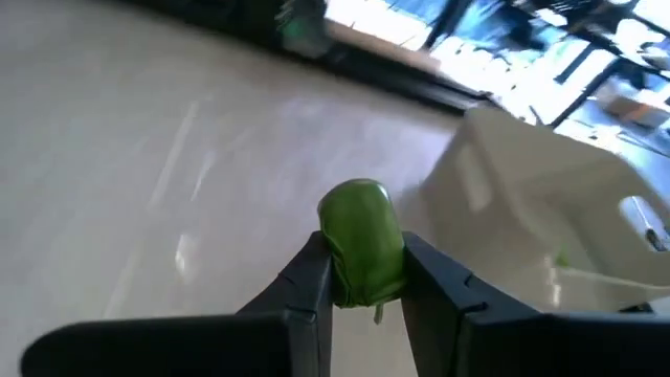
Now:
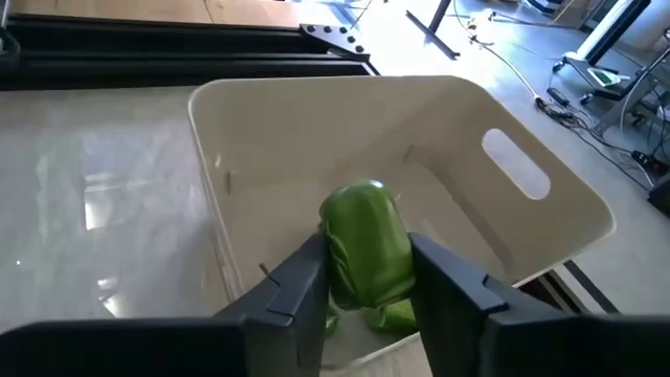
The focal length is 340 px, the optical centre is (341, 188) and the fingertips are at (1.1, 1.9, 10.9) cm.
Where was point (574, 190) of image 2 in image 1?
out of view
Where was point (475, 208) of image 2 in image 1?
[596, 252]
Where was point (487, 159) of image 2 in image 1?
[618, 218]
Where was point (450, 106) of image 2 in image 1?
[598, 173]
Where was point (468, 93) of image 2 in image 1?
[619, 167]
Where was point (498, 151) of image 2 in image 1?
[632, 214]
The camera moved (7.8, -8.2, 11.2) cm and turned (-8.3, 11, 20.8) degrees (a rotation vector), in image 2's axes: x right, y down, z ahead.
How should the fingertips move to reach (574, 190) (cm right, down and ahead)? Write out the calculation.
Same point in image 1: out of view, so can't triangulate
Depth ≈ 19.3 cm
Right of the camera ≈ 13.4 cm
Down from the camera ≈ 0.1 cm
Offset = (right, down, depth) − fingertips = (13.4, 0.1, 19.3) − (1.1, 1.9, 10.9) = (12.3, -1.8, 8.4) cm
Would closing now pinch that exact spot? no
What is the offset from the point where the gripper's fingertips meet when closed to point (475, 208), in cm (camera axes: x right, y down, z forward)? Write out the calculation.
Same point in image 1: (596, 252)
Lens distortion: small
With the camera's turn undone = (596, 252) rotated by (8.3, -11, -20.8) degrees = (504, 126)
Disparity in y = 126 − 208 = -82 px
Pixels from centre = 126 − 188 = -62 px
Depth = (focal length × move down − pixels from centre × move ahead) / disparity = (340 × (-8.2) − (-62) × 11.2) / (-82) = (-2788 − (-694.4)) / (-82) = -2093.6 / (-82) = 25.5 cm
Right of the camera = (x − centre x) × depth / focal length = (475 − 341) × 25.5 / 340 = 10.1 cm
Down from the camera = (y − centre y) × depth / focal length = (208 − 188) × 25.5 / 340 = 1.5 cm
Offset = (right, down, depth) − fingertips = (10.1, 1.5, 25.5) − (1.1, 1.9, 10.9) = (9.0, -0.4, 14.6) cm
Would closing now pinch that exact spot? no
